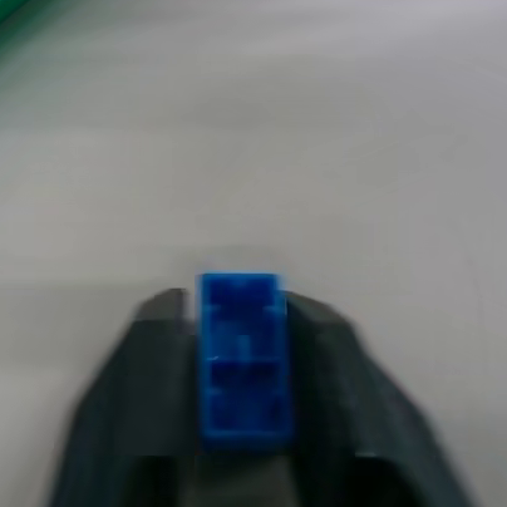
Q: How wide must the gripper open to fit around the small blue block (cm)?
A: 1.5 cm.
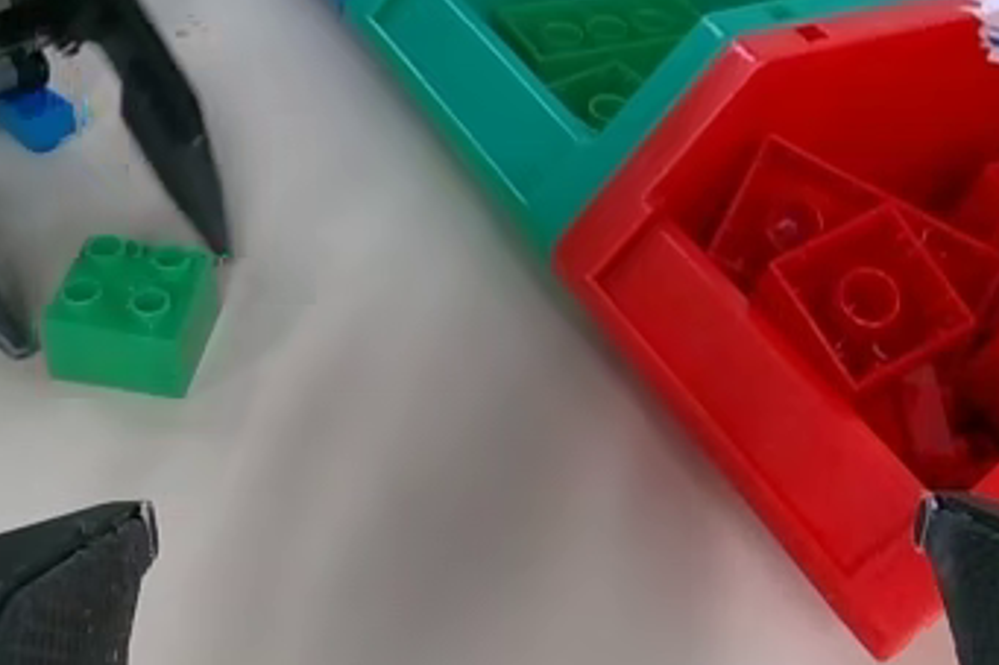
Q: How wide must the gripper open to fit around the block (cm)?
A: 3.6 cm.
